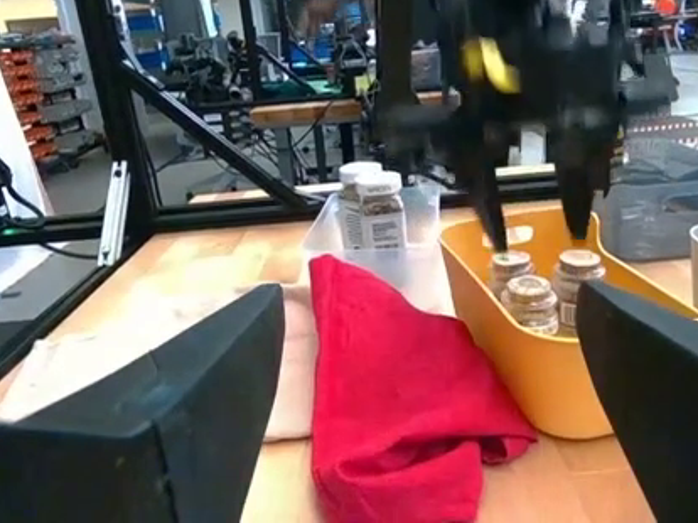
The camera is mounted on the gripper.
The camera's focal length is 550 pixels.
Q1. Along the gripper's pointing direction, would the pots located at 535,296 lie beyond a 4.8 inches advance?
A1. yep

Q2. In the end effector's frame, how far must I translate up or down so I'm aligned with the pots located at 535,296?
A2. down 5.0 inches

